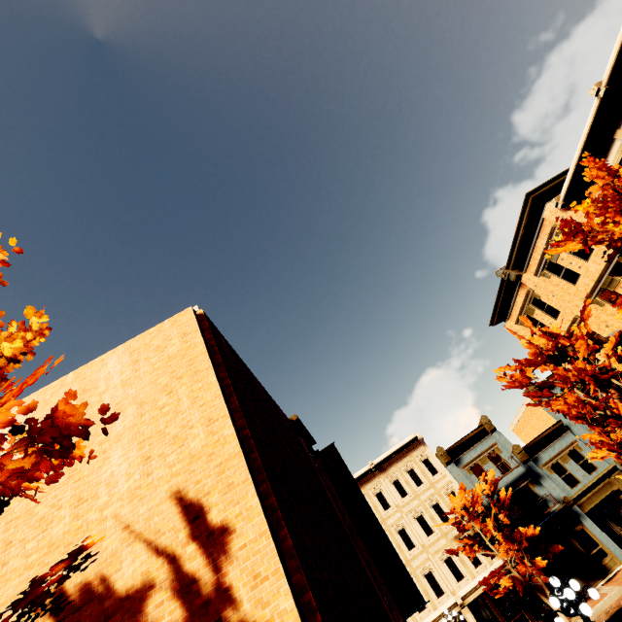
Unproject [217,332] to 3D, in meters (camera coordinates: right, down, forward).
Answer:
(-2.33, 0.54, 7.73)

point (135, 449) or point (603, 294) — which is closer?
point (135, 449)

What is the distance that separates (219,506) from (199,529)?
346mm

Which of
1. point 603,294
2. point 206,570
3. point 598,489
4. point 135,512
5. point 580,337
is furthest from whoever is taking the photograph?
point 598,489

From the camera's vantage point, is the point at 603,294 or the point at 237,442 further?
the point at 603,294

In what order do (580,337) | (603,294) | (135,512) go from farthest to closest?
(603,294), (580,337), (135,512)

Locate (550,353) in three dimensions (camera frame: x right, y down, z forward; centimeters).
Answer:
(1188, 210, 1542)

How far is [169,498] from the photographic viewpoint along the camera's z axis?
4625mm

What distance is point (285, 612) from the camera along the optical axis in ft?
11.4

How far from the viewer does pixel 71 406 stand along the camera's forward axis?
6.74 feet

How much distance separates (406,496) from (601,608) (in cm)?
1196

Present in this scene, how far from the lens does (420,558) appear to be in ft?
76.2

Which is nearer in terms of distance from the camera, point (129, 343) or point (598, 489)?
point (129, 343)

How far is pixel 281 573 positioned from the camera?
3.71 meters

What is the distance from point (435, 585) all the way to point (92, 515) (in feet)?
88.3

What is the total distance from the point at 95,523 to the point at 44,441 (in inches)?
157

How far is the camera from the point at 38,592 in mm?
2412

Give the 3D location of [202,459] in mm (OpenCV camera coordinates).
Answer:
(-1701, 2327, 4883)

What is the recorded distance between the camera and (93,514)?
15.6 feet

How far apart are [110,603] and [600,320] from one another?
75.6ft

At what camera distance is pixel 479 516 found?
23.5 m

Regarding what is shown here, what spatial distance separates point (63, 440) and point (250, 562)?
3.10 meters

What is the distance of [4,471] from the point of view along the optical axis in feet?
5.65
